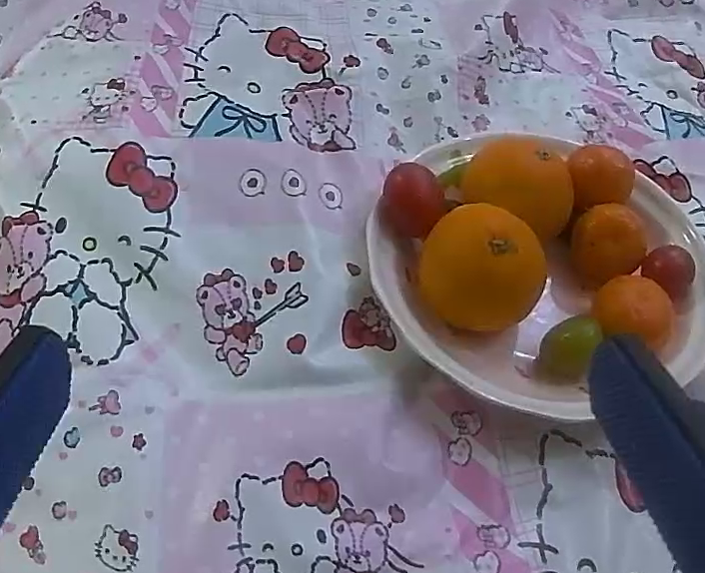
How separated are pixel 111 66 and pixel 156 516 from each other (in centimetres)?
27.3

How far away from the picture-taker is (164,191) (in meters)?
0.311

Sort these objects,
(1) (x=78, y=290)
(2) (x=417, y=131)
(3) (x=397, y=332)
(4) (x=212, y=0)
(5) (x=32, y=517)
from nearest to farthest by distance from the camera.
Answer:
(5) (x=32, y=517)
(1) (x=78, y=290)
(3) (x=397, y=332)
(2) (x=417, y=131)
(4) (x=212, y=0)

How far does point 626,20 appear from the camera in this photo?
0.481 meters

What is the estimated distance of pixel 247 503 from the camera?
23.4 centimetres

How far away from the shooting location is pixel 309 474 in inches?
9.76

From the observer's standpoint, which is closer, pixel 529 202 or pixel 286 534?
pixel 286 534

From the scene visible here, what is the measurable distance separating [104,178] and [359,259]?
5.55 inches

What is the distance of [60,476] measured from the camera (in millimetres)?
220

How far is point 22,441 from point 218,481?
0.162m

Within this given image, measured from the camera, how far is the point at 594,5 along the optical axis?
0.490 m

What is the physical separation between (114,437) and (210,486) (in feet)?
0.143

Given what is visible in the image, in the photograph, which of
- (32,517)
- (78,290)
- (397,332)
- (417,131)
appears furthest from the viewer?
(417,131)

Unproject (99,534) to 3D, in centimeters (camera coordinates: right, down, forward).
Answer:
(-9.4, 10.1, 21.1)

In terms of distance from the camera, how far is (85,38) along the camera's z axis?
35.8 cm

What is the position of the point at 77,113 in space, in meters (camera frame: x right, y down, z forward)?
(-0.162, -0.097, 0.325)

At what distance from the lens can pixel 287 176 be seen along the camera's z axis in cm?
33.3

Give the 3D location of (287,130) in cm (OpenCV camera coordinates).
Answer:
(-3.9, -9.2, 35.2)

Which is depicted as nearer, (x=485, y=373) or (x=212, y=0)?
(x=485, y=373)

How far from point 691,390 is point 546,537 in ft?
0.375

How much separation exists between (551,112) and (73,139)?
317mm

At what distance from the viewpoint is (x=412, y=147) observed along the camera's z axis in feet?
1.226
